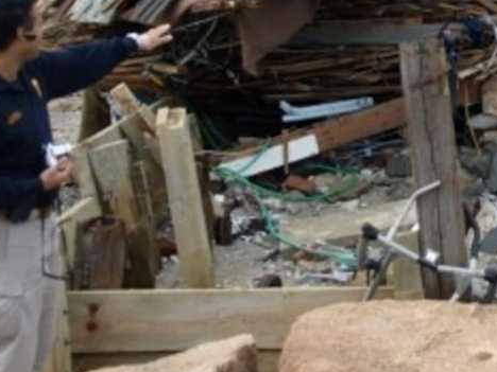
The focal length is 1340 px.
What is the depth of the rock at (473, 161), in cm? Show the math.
Opposite edges: (459, 162), (492, 162)
True span ≈ 22.3 cm
Span in pixels = 492 - 459 = 33 px
Distance from the camera = focal length · true span / span in pixels = 1340 · 22.3 / 33 = 905.5 cm
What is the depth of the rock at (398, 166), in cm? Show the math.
Opposite edges: (398, 151), (398, 178)
True span ≈ 18.7 cm
Span in pixels = 178 - 151 = 27 px
Distance from the camera = focal length · true span / span in pixels = 1340 · 18.7 / 27 = 928.1 cm
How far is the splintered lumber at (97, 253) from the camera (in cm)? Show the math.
Opposite edges: (100, 217), (100, 289)
True span ≈ 35.1 cm
Span in pixels = 289 - 217 = 72 px
Distance from the camera = focal length · true span / span in pixels = 1340 · 35.1 / 72 = 653.2 cm
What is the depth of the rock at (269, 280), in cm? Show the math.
Opposite edges: (253, 281), (282, 280)
True span ≈ 16.5 cm
Span in pixels = √((282 - 253)² + (281 - 280)²) = 29 px
Distance from the camera = focal length · true span / span in pixels = 1340 · 16.5 / 29 = 762.4 cm
